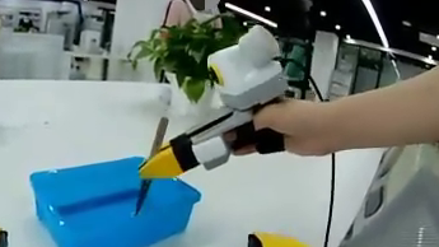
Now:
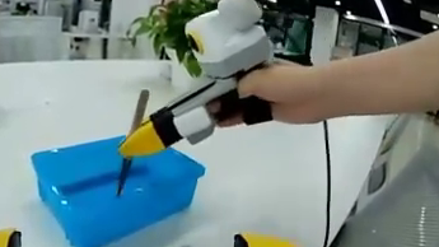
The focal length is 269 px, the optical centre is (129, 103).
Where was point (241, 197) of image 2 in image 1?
[236, 222]
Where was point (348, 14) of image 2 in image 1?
[347, 38]
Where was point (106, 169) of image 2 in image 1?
[105, 192]
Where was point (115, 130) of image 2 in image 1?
[115, 153]
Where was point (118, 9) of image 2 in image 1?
[120, 30]
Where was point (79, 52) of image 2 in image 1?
[79, 72]
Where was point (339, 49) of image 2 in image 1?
[338, 72]
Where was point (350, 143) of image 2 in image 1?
[347, 167]
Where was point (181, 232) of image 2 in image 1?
out of view
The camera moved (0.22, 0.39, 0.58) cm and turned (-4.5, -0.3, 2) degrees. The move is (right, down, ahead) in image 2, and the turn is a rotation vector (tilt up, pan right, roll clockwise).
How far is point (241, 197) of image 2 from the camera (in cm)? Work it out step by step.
Match in image 1: (236, 222)
Lens distortion: too large to triangulate
Depth ≈ 32.7 cm
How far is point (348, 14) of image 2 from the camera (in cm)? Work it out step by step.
Match in image 1: (347, 38)
Lens distortion: too large to triangulate
Depth ≈ 381.6 cm
